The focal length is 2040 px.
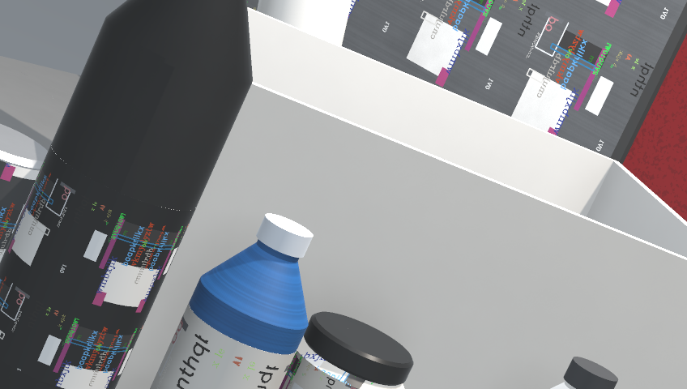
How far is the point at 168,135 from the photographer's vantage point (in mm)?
1090

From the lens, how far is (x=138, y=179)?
3.589 ft

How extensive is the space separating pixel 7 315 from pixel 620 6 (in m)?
0.779

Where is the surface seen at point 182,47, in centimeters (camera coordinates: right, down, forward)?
(-8.5, -7.8, 108.2)

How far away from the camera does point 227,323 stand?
1143 mm

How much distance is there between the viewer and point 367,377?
117.2 centimetres

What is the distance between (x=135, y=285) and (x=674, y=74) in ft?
5.319

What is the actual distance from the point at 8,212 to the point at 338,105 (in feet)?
1.089

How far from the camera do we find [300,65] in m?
1.501

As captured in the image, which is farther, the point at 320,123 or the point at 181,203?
the point at 320,123

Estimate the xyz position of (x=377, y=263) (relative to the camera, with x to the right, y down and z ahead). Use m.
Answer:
(0.021, 0.042, 1.243)

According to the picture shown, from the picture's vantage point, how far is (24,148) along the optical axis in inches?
50.49

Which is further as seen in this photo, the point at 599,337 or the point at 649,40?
the point at 649,40

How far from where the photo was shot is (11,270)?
112.2 centimetres

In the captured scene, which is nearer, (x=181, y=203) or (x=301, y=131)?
(x=181, y=203)

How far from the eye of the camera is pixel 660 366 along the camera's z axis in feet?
4.265

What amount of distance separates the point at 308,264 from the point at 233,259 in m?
0.082

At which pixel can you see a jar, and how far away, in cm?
(347, 356), 116.9 cm
